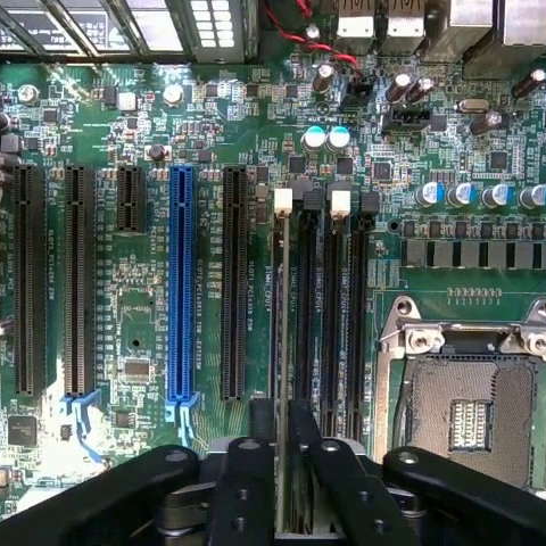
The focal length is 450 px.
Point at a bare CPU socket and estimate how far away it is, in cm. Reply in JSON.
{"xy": [474, 410], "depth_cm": 17.7}
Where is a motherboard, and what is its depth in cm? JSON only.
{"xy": [145, 296], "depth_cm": 18.1}
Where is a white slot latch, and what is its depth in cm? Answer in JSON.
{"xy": [282, 203], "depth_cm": 16.0}
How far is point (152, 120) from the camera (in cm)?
17.8
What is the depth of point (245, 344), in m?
0.180
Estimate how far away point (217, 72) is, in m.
0.176
